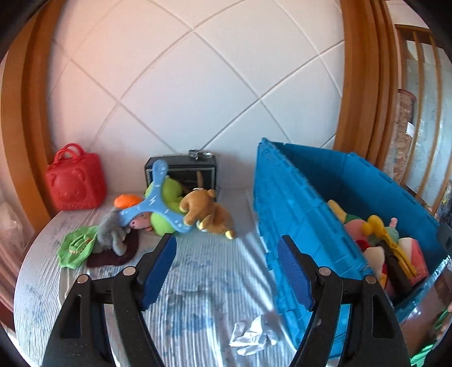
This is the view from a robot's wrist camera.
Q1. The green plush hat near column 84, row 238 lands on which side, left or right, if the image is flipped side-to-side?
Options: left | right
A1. right

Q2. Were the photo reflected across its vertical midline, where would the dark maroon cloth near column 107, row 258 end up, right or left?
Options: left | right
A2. right

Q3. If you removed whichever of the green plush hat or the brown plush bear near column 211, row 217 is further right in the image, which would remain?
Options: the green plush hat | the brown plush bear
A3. the green plush hat

